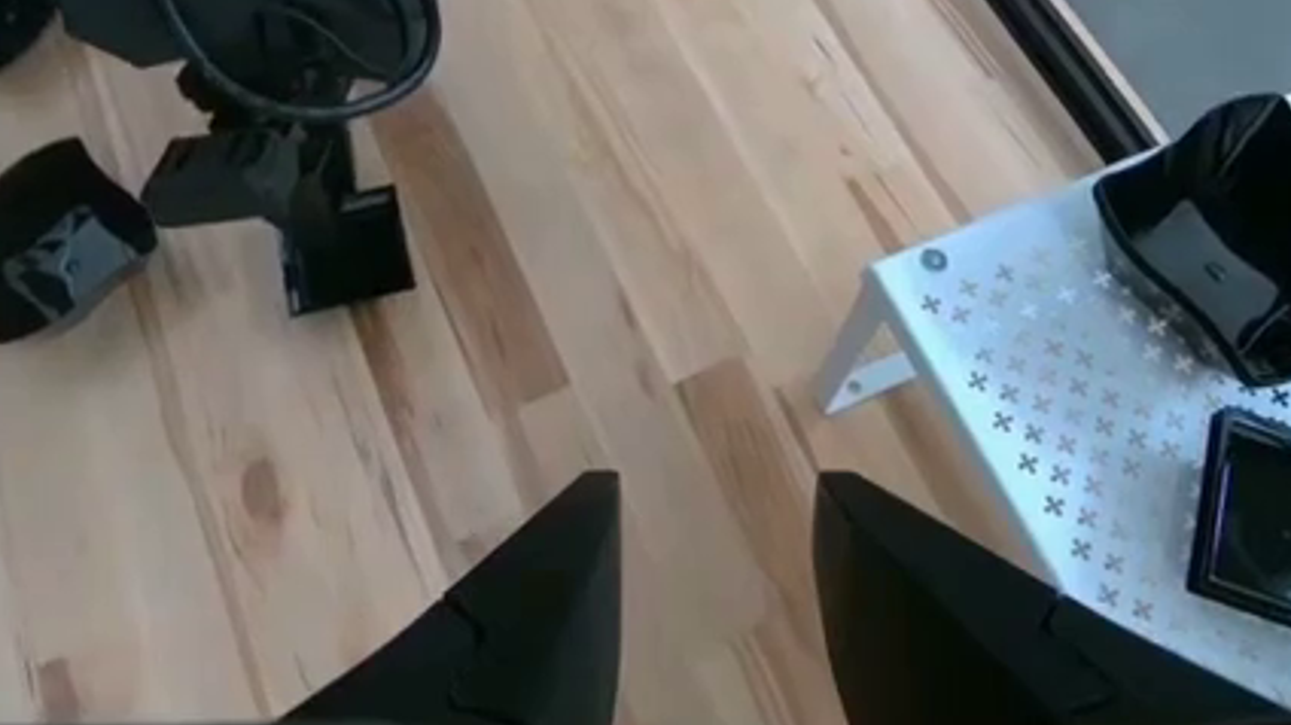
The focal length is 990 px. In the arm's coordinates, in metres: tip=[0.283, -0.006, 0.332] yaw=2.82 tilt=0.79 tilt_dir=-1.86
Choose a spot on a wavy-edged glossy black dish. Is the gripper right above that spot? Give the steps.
Wavy-edged glossy black dish: at (1259, 236)
Where the gripper would land: (691, 718)
Gap right in the image ≈ 0.205 m
Gap up in the image ≈ 0.151 m
Image right, in the arm's axes = (cos(yaw), sin(yaw)) = (cos(2.82), sin(2.82)) = (-0.949, 0.316)
Image up, in the arm's axes = (-sin(yaw), cos(yaw)) = (-0.316, -0.949)
Move = gap right * image right + gap up * image up = 0.205 * (-0.949, 0.316) + 0.151 * (-0.316, -0.949) = (-0.242, -0.079) m
New position = tip + move = (0.283, -0.006) + (-0.242, -0.079) = (0.041, -0.085) m
Length of the move = sqrt((-0.242)^2 + (-0.079)^2) = 0.255 m
Lined up (within 0.02 m)? 0.255 >= 0.02, so no
